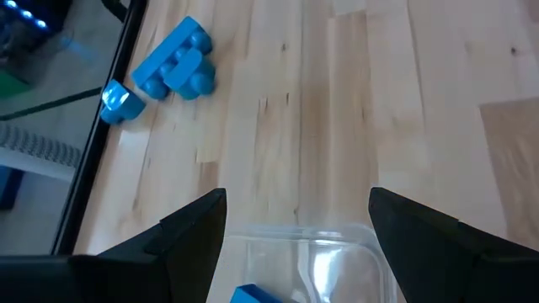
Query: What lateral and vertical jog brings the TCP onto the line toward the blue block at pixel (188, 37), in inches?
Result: 5.2 inches left, then 3.1 inches up.
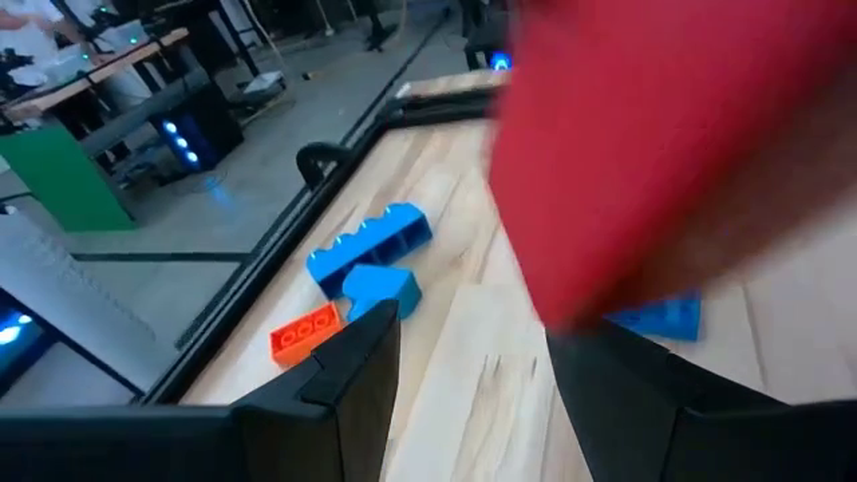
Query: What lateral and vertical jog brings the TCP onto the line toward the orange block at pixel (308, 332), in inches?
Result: 4.7 inches left, then 5.7 inches down.
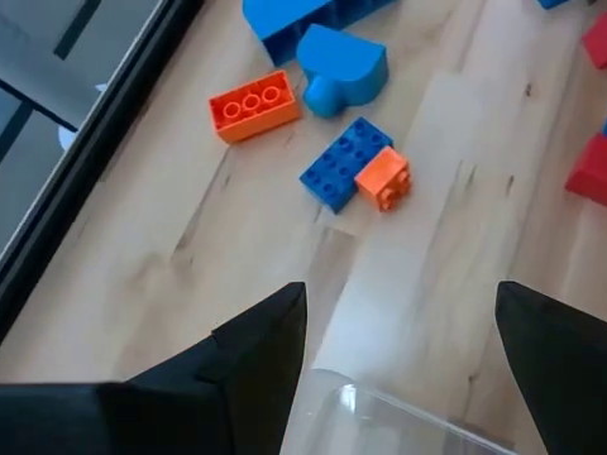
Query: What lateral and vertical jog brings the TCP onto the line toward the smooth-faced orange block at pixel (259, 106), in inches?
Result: 3.5 inches left, then 1.5 inches up.
